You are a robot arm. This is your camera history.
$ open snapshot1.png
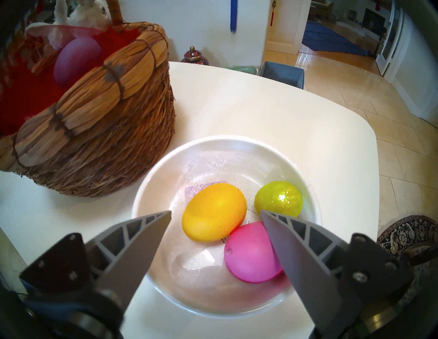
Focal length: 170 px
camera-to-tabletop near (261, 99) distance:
272 millimeters
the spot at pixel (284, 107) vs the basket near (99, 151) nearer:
the basket near (99, 151)
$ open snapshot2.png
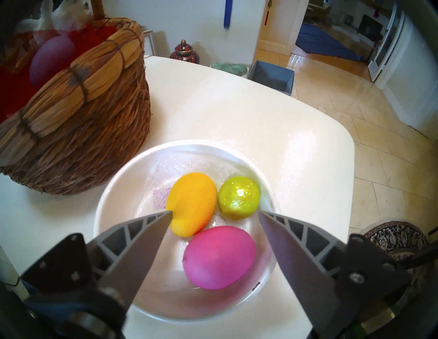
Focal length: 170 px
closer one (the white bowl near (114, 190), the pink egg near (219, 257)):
the pink egg
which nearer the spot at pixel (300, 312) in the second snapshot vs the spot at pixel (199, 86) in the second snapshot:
the spot at pixel (300, 312) in the second snapshot
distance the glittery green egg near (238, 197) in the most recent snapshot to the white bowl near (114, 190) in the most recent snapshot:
100 millimeters
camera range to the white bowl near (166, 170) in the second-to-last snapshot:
147 millimeters
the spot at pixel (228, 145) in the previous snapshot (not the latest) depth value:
157 millimeters
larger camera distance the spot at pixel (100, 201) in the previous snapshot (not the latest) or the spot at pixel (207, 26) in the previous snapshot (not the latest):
the spot at pixel (207, 26) in the previous snapshot (not the latest)
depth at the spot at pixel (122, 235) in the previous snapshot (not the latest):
74 millimeters
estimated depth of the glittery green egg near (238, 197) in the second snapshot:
129 millimeters
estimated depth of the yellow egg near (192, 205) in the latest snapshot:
131 millimeters
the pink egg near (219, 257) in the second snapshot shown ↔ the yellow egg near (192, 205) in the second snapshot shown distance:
44 millimeters
